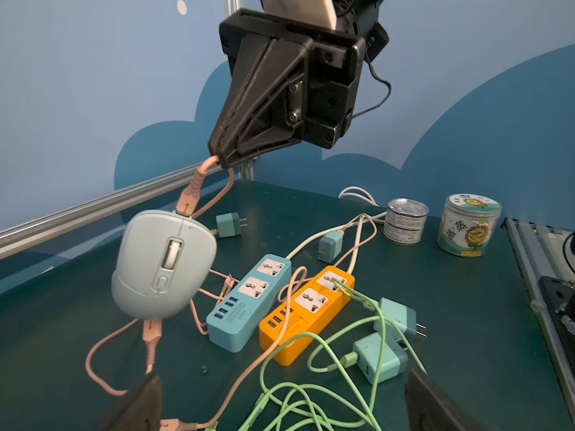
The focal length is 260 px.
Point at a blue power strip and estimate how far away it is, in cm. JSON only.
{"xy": [239, 317], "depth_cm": 30.5}
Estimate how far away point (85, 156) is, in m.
0.472
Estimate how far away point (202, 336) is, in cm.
32.0
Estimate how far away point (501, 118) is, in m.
0.515
